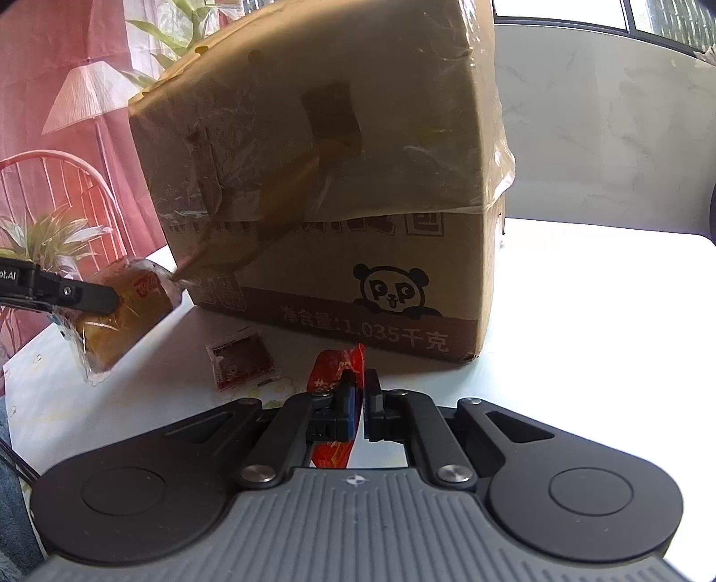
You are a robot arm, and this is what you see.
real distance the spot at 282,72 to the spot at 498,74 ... 53.5 in.
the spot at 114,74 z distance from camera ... 16.5 in.
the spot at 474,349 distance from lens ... 7.7 in.
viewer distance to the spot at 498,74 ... 41.6 in.
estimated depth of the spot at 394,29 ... 4.4 in.
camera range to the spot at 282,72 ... 5.6 in.
